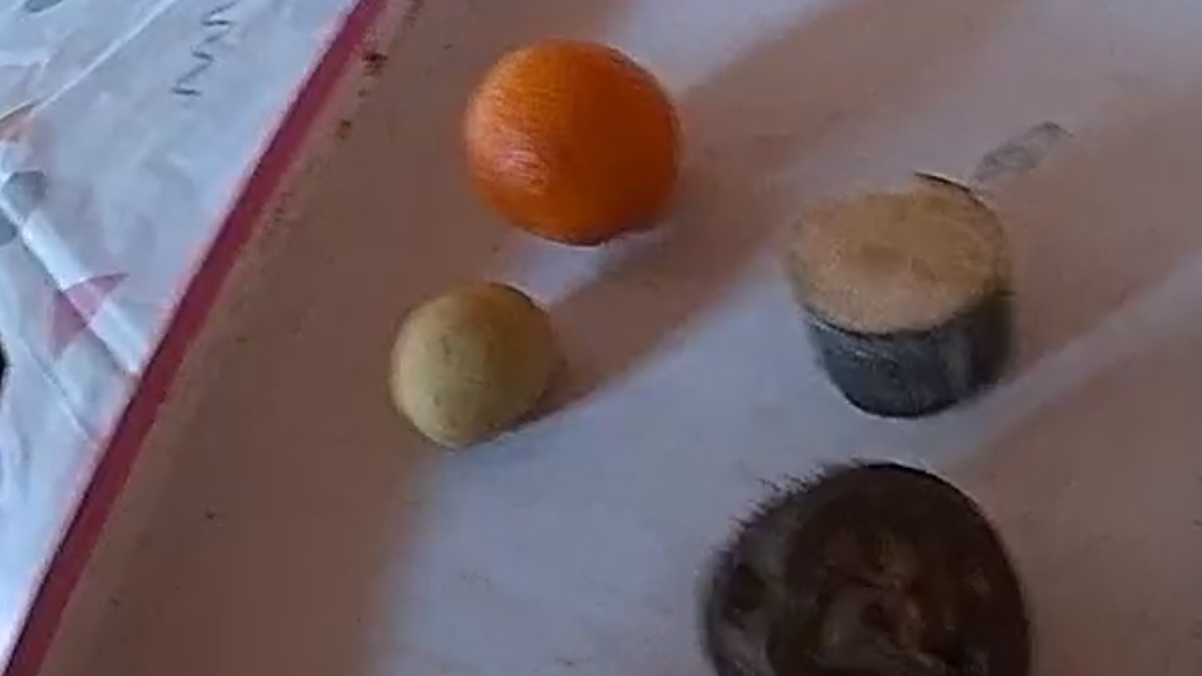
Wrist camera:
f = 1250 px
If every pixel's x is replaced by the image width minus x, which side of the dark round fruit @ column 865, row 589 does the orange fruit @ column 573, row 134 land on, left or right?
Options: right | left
right
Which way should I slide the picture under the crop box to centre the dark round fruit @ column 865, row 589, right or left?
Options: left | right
left
